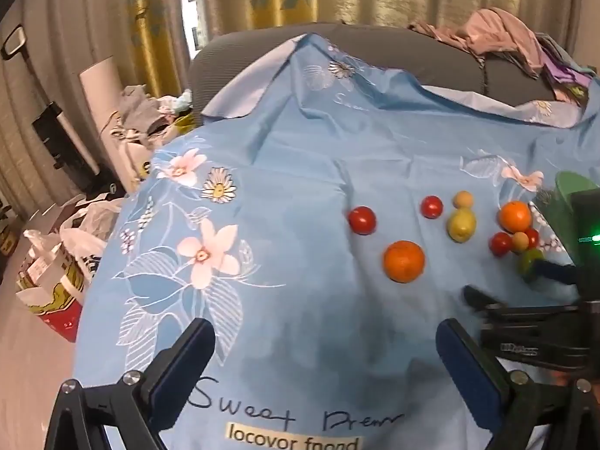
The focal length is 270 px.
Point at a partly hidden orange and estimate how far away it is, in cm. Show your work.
Pixel: (403, 258)
Edges: (404, 240), (404, 282)
Size in the image = 282 - 240 = 42 px
Real size ≈ 4.0 cm
Distance from the camera = focal length * real size / size in the image = 270 * 4.0 / 42 = 25.7 cm
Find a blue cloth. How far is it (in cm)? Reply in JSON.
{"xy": [326, 409], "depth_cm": 17.6}
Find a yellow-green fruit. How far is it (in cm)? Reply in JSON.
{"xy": [461, 225], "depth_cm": 27.6}
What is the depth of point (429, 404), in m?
0.157
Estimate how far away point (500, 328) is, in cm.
14.1
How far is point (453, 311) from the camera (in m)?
0.234
